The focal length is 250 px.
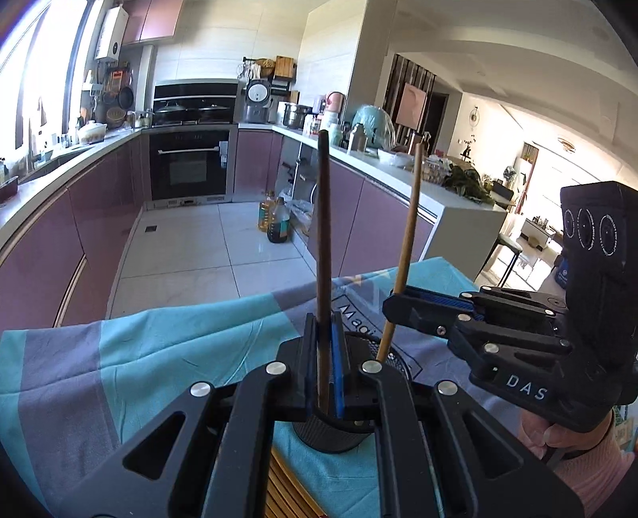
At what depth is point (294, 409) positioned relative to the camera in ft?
0.229

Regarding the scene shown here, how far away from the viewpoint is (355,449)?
178 mm

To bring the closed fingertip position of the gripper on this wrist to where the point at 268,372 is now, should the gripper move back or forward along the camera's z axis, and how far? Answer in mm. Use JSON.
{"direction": "back", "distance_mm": 49}

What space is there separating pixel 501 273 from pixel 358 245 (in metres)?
2.452

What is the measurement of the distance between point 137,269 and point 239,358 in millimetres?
1471

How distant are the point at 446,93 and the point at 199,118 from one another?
3852 millimetres

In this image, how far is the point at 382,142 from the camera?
4.665 feet

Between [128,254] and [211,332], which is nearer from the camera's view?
[211,332]

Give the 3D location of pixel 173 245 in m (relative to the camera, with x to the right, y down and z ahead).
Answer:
(-1.055, -0.087, 1.520)

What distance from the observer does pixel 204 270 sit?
138.5 cm

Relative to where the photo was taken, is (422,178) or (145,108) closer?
(422,178)

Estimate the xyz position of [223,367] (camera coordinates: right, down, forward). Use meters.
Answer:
(-0.103, 0.116, 0.227)

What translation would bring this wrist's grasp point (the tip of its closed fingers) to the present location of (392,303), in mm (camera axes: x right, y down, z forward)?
(41, -8, 5)

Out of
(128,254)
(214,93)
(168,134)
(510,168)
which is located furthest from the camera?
(510,168)

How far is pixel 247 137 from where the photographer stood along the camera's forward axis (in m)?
1.901

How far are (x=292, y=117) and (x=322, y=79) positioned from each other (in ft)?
1.431

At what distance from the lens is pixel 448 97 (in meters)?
3.152

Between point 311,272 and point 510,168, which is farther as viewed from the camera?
point 510,168

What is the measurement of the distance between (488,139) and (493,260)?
2693 millimetres

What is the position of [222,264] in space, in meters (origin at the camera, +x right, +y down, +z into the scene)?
(-0.629, 0.043, 1.471)

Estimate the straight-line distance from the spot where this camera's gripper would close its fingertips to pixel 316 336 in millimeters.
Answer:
19

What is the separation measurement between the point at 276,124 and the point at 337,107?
0.754m

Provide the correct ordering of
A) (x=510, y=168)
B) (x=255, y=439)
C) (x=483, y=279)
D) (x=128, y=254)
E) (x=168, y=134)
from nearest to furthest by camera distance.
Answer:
(x=255, y=439) → (x=128, y=254) → (x=168, y=134) → (x=483, y=279) → (x=510, y=168)

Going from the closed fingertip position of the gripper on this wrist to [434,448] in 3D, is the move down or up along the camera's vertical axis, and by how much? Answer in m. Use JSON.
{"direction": "down", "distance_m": 0.027}

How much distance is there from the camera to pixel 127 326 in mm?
220

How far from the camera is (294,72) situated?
6.764 feet

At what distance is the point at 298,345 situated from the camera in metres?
0.103
